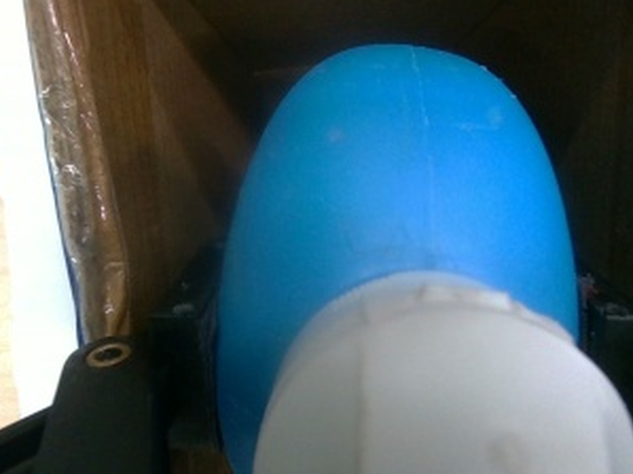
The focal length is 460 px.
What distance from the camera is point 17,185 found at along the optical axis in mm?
227

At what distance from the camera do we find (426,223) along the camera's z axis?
68mm

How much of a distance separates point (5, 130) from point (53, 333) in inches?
4.08

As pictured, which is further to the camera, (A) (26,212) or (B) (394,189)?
(A) (26,212)

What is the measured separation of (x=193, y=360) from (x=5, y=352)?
0.235 m

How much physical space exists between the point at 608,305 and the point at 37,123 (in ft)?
0.804

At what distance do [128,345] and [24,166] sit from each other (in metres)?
0.197

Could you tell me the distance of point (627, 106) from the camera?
7.7cm

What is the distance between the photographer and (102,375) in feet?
0.220

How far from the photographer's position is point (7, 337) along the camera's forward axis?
0.251 m

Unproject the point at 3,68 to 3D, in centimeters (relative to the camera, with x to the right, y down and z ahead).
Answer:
(-15.0, -8.1, 22.2)

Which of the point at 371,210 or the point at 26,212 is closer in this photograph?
the point at 371,210

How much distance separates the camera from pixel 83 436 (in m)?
0.058

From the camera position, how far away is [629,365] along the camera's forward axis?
7.2 cm

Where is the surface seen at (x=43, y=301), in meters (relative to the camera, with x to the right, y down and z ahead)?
(-0.138, 0.033, 0.235)

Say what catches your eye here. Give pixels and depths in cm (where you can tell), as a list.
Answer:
- white cap (449,394)
- blue bottle (403,204): 6.9 cm

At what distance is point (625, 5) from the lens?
8.8cm

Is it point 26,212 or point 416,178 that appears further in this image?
point 26,212
